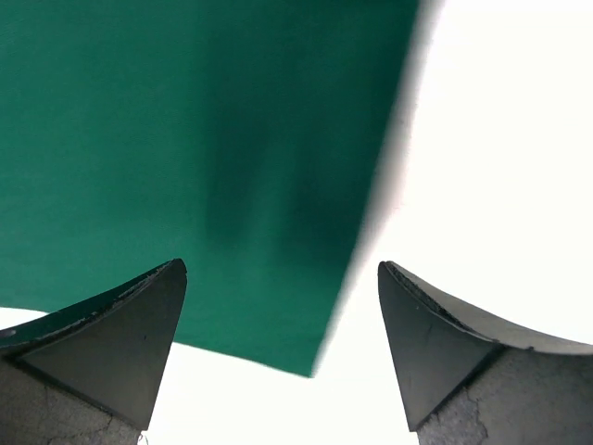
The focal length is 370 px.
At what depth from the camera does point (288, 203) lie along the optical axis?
0.582ft

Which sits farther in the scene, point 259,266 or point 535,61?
point 259,266

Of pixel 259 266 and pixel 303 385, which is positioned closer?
pixel 259 266

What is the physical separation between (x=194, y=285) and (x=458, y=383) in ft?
0.55

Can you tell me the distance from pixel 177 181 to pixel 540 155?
0.534ft

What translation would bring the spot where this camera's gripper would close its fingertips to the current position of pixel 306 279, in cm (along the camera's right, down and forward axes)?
(1.1, 1.2, 5.3)

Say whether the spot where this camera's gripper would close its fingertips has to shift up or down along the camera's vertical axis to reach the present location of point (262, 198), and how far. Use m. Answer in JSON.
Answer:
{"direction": "up", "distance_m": 0.031}

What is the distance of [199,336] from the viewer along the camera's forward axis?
0.787 ft

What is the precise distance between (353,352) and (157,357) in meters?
0.14

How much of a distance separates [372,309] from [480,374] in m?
0.14

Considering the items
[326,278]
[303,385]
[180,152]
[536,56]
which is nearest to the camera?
[536,56]

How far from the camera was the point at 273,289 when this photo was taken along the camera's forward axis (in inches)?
8.25

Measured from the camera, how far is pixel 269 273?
20.3cm

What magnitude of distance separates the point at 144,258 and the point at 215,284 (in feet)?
0.14

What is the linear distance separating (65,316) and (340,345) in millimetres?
173

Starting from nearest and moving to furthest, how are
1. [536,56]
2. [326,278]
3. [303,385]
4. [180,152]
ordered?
[536,56] → [180,152] → [326,278] → [303,385]

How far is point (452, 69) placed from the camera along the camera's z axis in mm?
138

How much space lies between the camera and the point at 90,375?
8.1cm

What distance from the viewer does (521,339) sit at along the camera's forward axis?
0.07m

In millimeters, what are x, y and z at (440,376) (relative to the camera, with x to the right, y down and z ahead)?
(35, 36, 86)

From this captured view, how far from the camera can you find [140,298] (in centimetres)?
10.7

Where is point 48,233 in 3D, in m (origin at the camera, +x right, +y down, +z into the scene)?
(-0.141, 0.004, 0.207)

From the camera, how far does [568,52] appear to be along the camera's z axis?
0.13m

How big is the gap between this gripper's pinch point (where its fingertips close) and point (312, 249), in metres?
0.04

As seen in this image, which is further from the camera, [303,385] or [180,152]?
[303,385]

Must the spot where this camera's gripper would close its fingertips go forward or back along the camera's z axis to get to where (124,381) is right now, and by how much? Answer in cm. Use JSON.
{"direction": "back", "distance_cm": 5.2}

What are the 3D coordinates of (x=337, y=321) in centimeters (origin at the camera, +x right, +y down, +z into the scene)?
(2.6, 5.6, 21.7)
